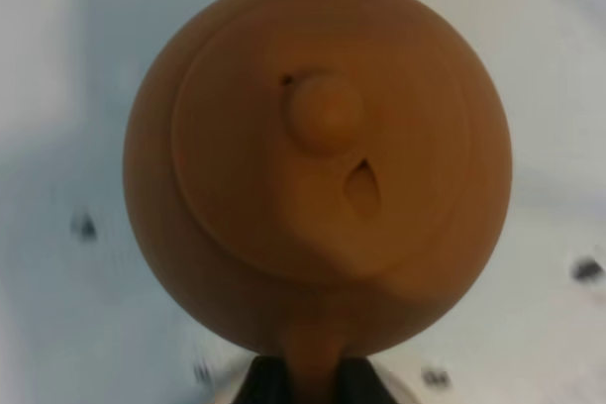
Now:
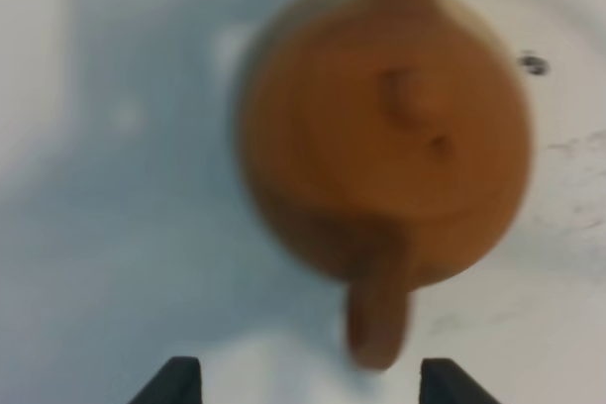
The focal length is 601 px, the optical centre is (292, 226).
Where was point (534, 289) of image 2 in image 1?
out of view
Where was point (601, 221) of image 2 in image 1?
out of view
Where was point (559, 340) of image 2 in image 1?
out of view
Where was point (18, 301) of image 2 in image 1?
out of view
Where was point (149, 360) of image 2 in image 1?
out of view
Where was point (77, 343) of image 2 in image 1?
out of view
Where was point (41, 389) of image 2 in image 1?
out of view
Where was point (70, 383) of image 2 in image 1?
out of view
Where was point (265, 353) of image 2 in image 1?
out of view
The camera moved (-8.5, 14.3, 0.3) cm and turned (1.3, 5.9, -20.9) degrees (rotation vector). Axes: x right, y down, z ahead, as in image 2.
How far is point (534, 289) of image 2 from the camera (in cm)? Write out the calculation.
Same point in image 1: out of view, so can't triangulate
Depth by eye ≈ 22.9 cm
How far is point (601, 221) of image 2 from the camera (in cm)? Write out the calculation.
Same point in image 1: out of view, so can't triangulate
Depth by eye ≈ 23.0 cm
